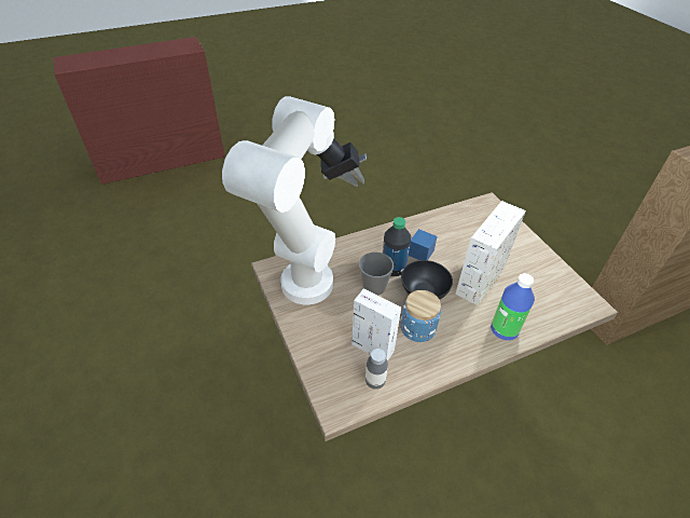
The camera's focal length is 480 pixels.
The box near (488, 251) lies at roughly four feet from the camera.
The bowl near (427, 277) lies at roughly four feet from the camera.
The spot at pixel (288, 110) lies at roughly four feet from the camera.
